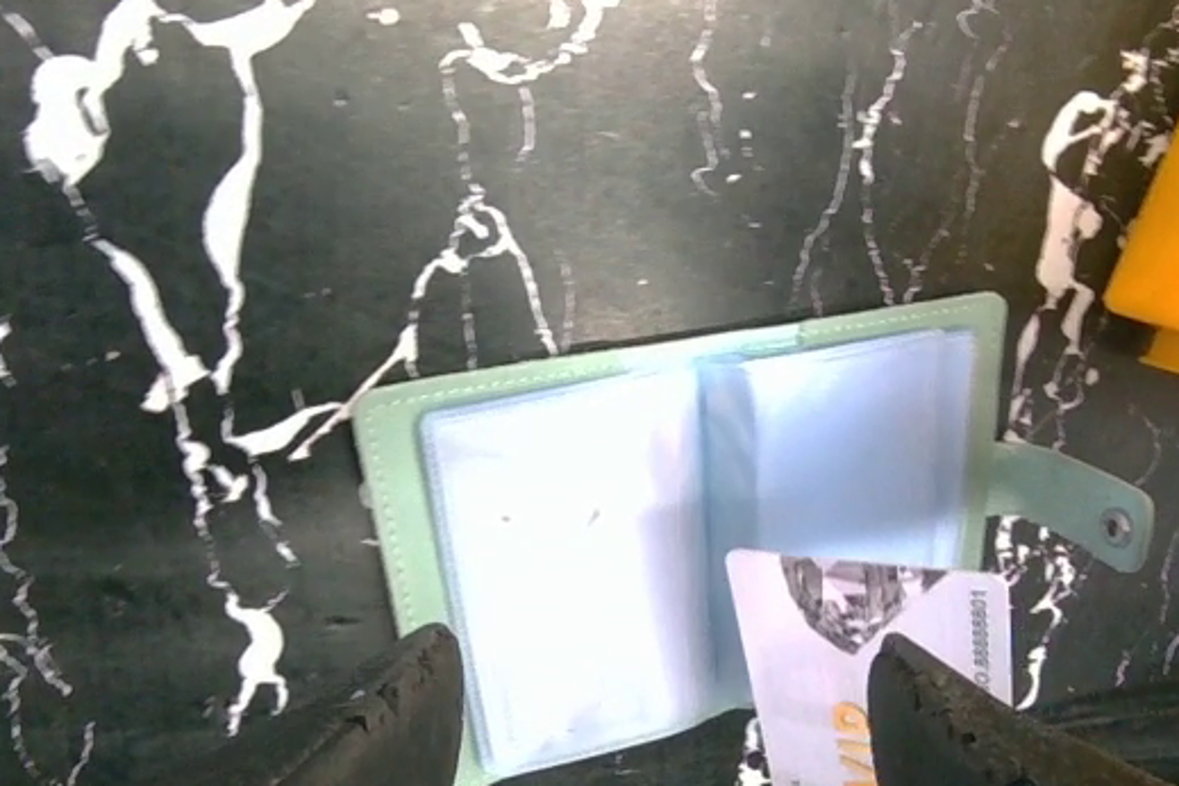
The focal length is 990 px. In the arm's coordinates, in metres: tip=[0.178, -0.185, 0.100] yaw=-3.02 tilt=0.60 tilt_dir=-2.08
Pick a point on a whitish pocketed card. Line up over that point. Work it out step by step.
Whitish pocketed card: at (818, 605)
Where the gripper would land: (533, 480)
Error right in the image ≈ 0.042 m
Error up in the image ≈ -0.012 m
Image right, in the arm's axes = (cos(yaw), sin(yaw)) = (cos(-3.02), sin(-3.02)) = (-0.993, -0.121)
Image up, in the arm's axes = (-sin(yaw), cos(yaw)) = (0.121, -0.993)
Move = error right × image right + error up × image up = 0.042 × (-0.993, -0.121) + (-0.012) × (0.121, -0.993) = (-0.043, 0.007) m
Goal = tip + move = (0.178, -0.185) + (-0.043, 0.007) = (0.135, -0.178) m
Length of the move = √((-0.043)² + 0.007²) = 0.044 m
Already lined up (within 0.02 m)? 0.044 ≥ 0.02, so no
